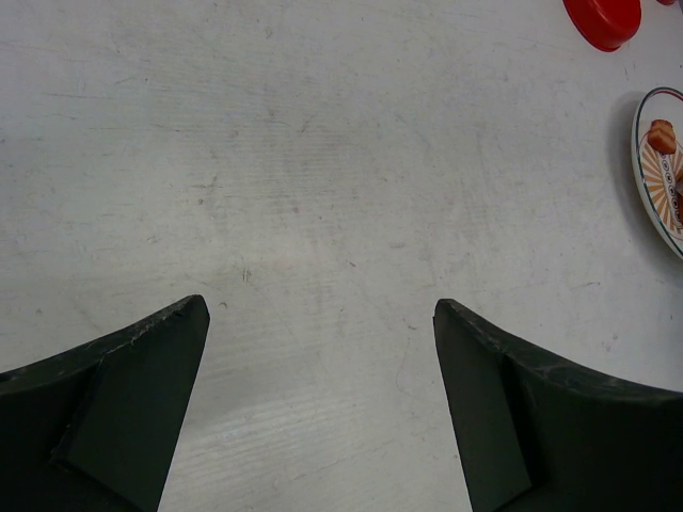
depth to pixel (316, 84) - 26.7 centimeters.
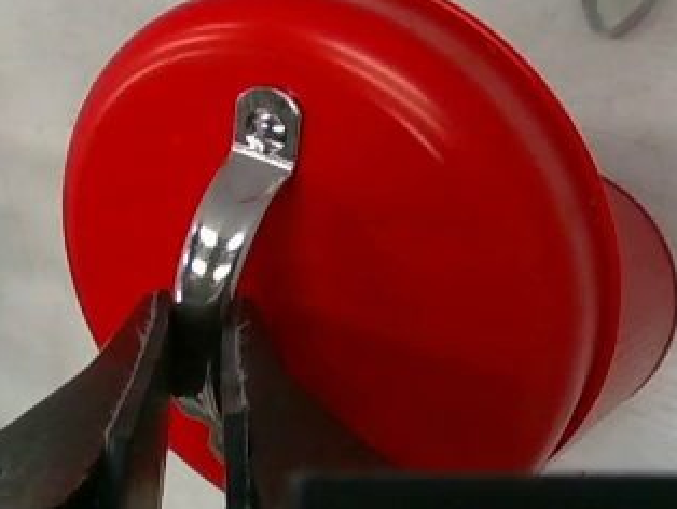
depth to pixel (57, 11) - 50.2 centimeters.
